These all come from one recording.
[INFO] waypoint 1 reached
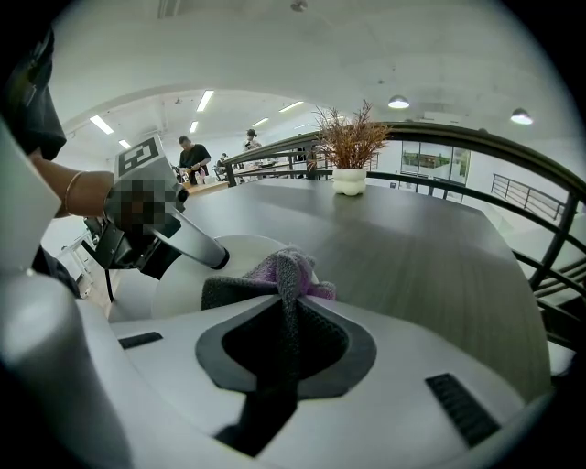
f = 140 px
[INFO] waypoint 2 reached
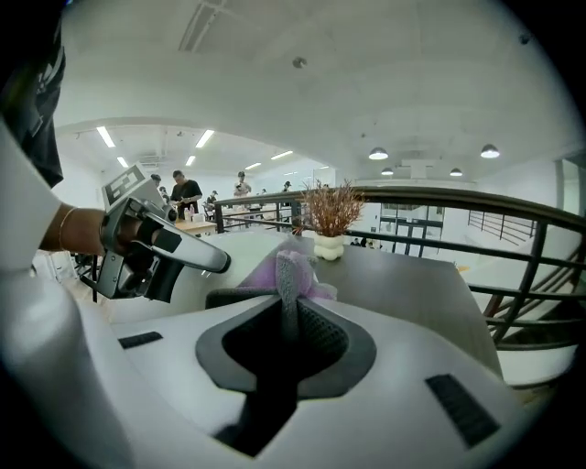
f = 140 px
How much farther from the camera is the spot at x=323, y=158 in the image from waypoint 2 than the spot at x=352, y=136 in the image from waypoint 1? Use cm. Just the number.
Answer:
359.9
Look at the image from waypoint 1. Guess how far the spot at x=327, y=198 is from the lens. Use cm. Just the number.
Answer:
40.5
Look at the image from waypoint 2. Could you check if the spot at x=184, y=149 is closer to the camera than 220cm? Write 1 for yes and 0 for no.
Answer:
0
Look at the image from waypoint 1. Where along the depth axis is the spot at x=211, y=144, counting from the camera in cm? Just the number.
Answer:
522.8
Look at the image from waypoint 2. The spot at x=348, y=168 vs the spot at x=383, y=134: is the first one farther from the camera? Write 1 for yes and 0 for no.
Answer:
1
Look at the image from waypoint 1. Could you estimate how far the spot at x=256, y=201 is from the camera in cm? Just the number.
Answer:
46.6
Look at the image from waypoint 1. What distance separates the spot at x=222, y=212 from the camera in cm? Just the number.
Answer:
40.9
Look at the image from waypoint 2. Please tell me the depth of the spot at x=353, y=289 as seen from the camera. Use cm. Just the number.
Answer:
29.7
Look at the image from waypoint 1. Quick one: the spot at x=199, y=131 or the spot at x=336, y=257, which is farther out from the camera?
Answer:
spot at x=199, y=131
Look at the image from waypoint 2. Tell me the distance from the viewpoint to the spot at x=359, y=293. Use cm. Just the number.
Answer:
27.8
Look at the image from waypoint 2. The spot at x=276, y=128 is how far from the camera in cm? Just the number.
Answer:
249.1
